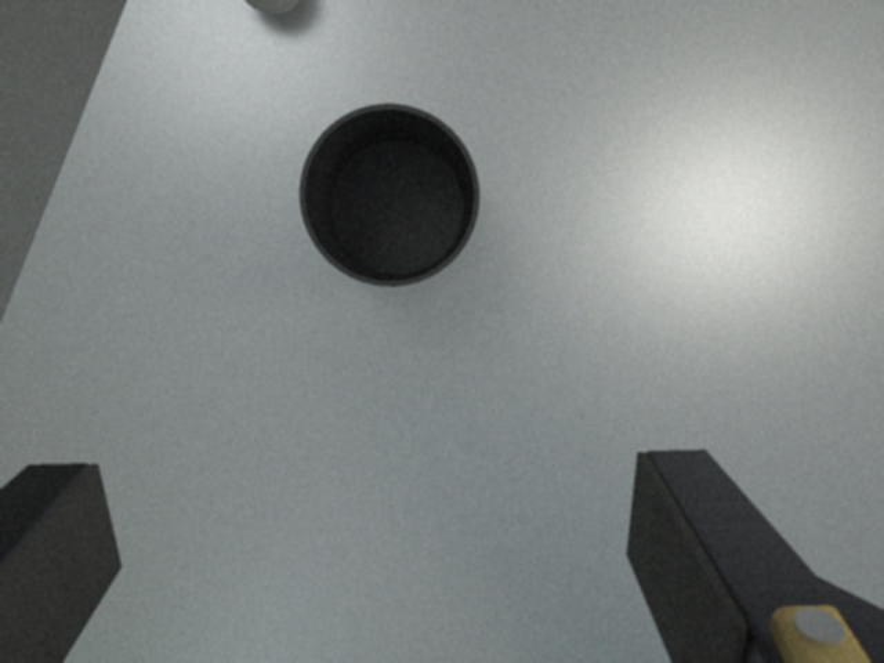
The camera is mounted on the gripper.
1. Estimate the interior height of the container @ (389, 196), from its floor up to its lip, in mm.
91 millimeters
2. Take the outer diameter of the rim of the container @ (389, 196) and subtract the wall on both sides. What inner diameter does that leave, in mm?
80 millimeters
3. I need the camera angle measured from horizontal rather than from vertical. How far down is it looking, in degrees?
83°
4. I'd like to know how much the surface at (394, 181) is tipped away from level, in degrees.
0°
